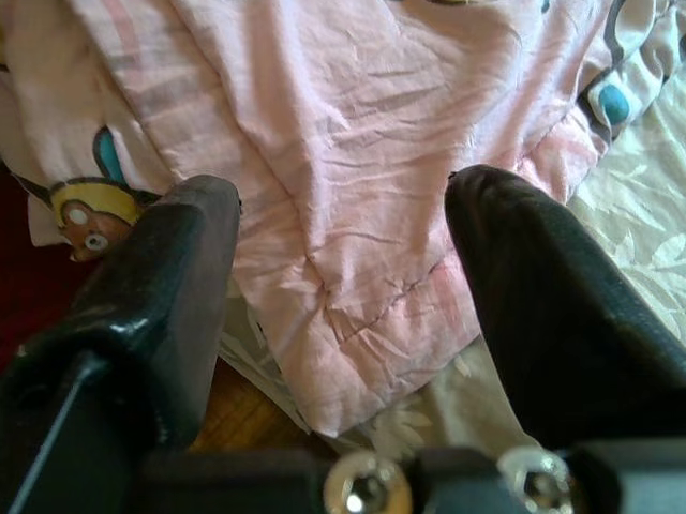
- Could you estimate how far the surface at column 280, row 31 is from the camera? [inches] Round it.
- 10 in.
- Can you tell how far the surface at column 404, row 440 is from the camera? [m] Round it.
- 0.26 m.
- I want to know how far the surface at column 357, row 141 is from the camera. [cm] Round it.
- 26 cm.
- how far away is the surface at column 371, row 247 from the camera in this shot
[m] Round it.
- 0.25 m.
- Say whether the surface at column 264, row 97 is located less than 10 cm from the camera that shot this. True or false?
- False.
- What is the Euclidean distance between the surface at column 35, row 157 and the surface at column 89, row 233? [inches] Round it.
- 2 in.
